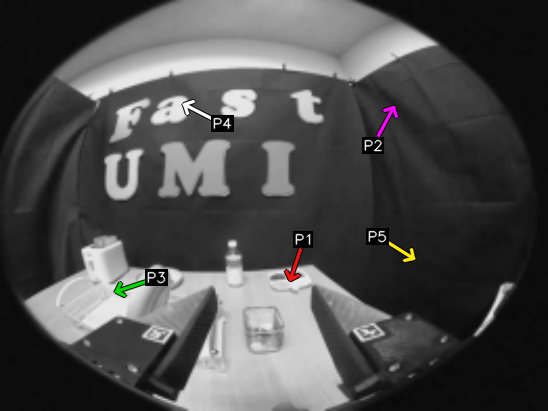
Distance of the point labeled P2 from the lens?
Around 69.5 cm.
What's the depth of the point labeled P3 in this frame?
The camera is 39.6 cm from the point labeled P3.
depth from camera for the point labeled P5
That's 63.6 cm.
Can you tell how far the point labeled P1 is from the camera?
Roughly 62.8 cm from the viewpoint.
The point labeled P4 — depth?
79.0 cm.
